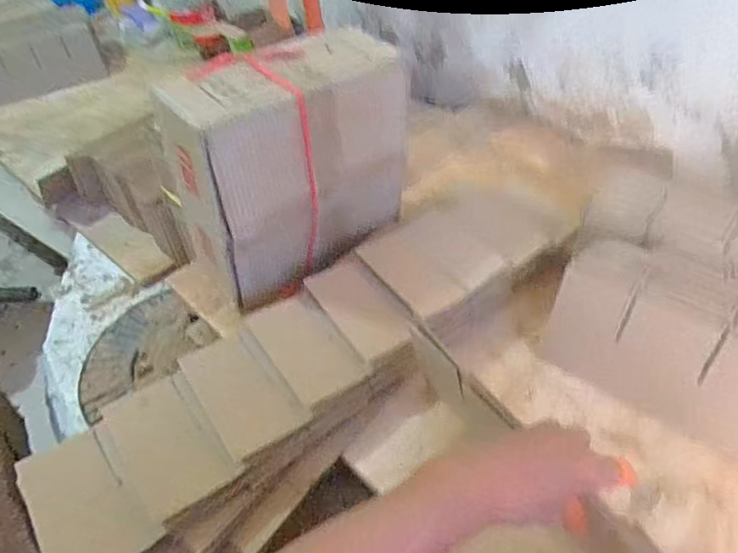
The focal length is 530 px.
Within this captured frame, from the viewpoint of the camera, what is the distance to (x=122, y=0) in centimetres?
168.2

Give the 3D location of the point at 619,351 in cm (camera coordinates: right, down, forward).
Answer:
(26.9, 8.0, 57.2)

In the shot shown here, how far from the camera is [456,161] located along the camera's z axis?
0.949m

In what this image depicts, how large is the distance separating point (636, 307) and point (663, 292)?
0.095 ft

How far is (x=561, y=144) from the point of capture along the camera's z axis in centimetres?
96.8

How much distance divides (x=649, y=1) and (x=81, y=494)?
947 millimetres

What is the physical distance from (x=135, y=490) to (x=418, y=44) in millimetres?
984

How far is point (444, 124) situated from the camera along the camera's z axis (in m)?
1.012

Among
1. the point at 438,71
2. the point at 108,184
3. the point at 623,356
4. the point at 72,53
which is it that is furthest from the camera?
the point at 72,53

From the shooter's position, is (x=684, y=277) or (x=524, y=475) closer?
(x=524, y=475)

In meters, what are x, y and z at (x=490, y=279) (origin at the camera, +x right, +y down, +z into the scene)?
(0.149, 0.004, 0.652)

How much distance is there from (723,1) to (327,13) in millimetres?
770

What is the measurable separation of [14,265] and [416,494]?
1.386 m

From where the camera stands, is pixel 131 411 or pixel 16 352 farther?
pixel 16 352

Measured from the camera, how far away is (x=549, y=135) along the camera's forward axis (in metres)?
0.986

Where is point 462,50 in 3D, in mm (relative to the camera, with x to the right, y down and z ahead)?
(186, -448, 1059)

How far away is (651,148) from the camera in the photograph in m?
0.895

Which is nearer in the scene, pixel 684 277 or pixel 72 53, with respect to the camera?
pixel 684 277

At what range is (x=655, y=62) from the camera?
821 mm

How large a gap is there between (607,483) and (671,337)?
0.223 metres

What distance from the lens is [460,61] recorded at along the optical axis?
107.3 centimetres

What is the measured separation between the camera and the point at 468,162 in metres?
0.945

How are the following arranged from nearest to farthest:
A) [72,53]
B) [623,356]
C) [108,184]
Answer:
[623,356] < [108,184] < [72,53]
